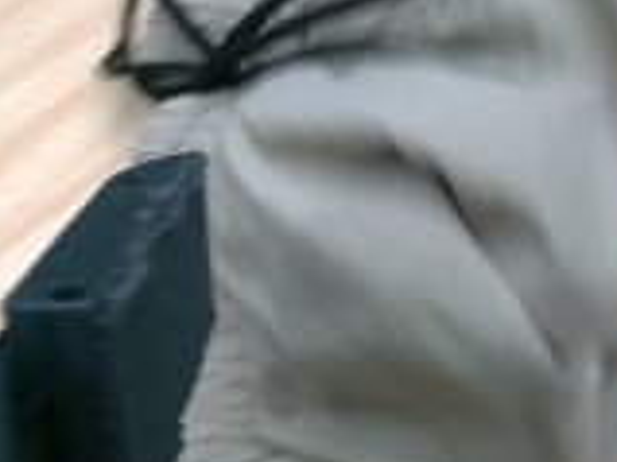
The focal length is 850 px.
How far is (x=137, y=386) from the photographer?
8.4cm

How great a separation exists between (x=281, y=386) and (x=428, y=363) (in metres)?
0.048

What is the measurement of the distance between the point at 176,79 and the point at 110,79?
1.77 inches

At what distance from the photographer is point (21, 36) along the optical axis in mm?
382

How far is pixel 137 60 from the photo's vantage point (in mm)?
344

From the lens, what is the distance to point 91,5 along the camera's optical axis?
387 millimetres

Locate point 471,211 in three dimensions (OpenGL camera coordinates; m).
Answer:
(0.038, 0.004, -0.193)

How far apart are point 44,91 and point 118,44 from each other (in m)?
0.036

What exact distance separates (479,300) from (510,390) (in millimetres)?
21

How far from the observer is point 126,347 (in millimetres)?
81

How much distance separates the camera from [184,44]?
32.8 cm

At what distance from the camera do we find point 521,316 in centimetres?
18.3

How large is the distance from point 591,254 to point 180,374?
0.119m

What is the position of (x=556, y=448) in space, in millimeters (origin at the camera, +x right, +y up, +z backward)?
(56, -49, -186)

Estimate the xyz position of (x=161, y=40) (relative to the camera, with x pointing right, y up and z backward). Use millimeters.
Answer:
(-57, 75, -337)

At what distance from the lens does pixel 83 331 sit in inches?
3.08

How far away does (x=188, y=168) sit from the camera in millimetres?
107
